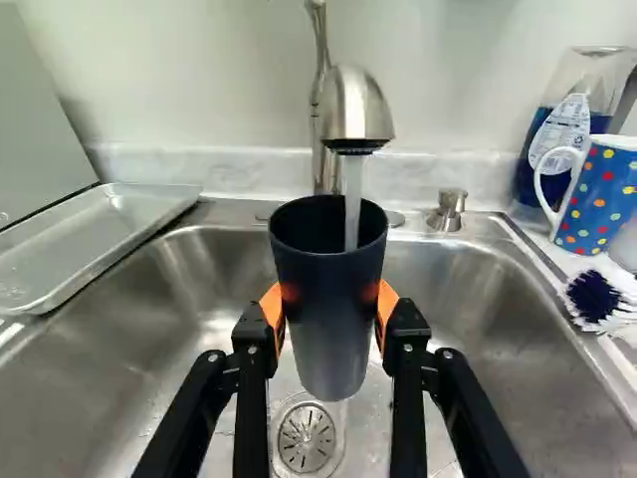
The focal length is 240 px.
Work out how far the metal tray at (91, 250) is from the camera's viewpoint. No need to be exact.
The depth of the metal tray at (91, 250) is 335 millimeters.
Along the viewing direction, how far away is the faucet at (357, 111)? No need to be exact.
The estimated depth of the faucet at (357, 111) from the camera is 142 millimeters.
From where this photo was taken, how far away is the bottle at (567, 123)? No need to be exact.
From the viewpoint of this photo, the bottle at (567, 123) is 310 millimeters away.
